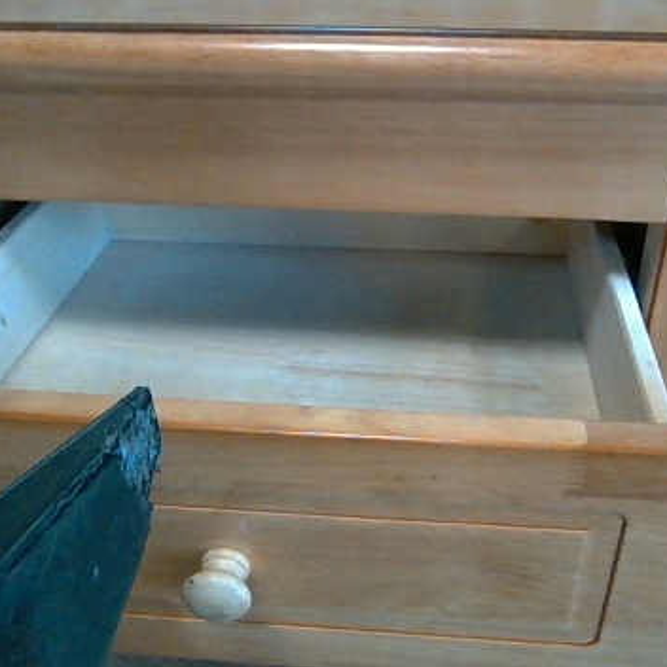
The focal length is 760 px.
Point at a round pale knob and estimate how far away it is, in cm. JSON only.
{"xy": [215, 592], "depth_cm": 27.3}
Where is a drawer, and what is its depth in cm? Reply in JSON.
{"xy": [448, 510], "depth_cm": 26.5}
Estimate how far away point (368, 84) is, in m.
0.33
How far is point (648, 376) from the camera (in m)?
0.33
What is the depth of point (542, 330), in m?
0.47
